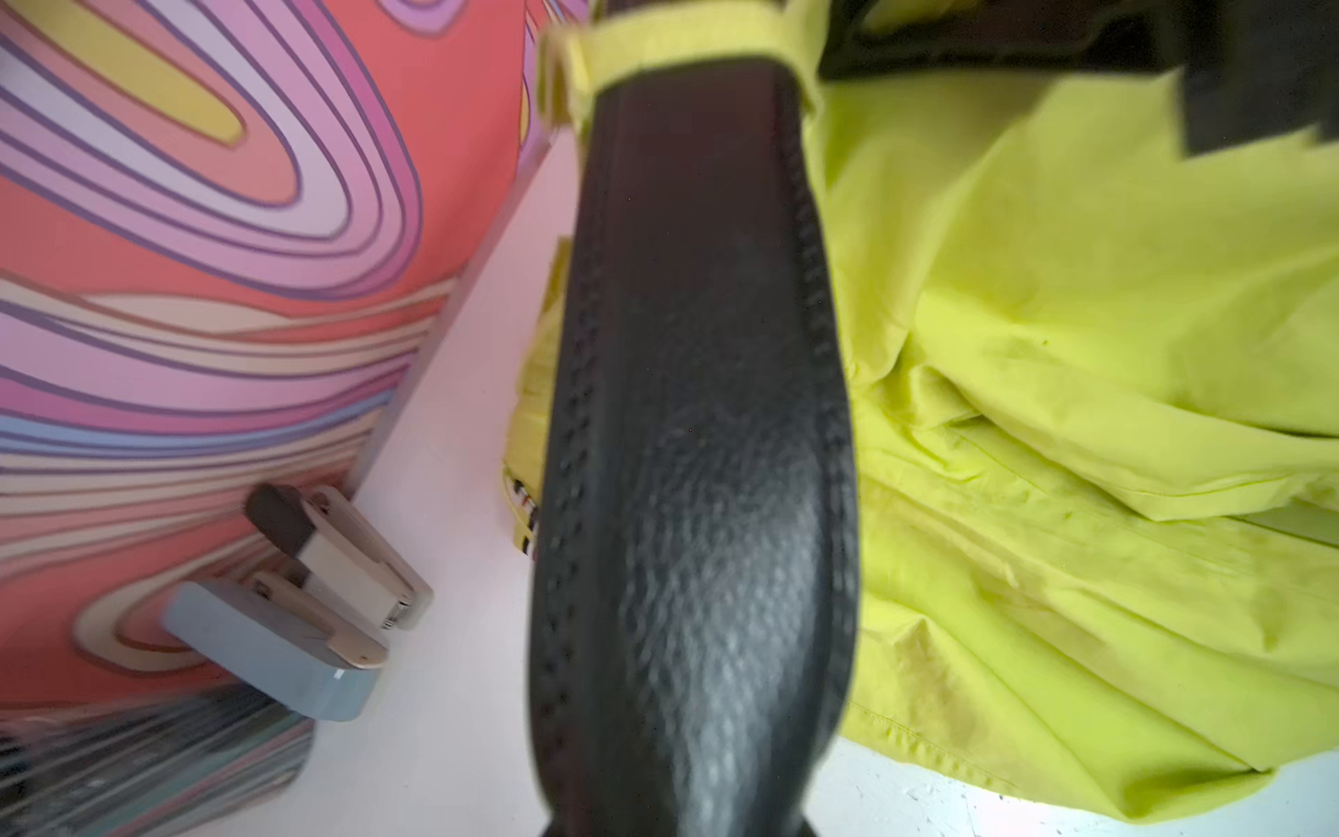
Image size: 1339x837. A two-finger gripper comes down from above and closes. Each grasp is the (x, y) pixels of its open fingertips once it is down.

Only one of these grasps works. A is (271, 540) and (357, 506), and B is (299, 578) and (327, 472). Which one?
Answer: B

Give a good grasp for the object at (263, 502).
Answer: [[319, 586], [368, 516]]

